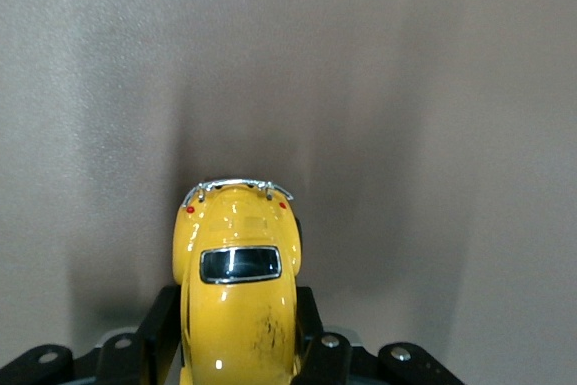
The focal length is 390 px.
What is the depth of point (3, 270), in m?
0.142
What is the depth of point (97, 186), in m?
0.142
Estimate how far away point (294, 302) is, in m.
0.132
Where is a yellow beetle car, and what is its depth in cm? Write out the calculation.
Location: (235, 239)
Endpoints: (181, 288), (295, 288)
Apparent size = 295 - 181 = 114 px
True size ~ 3.9 cm
Distance from the camera = focal length * true size / apparent size = 390 * 3.9 / 114 = 13.3 cm
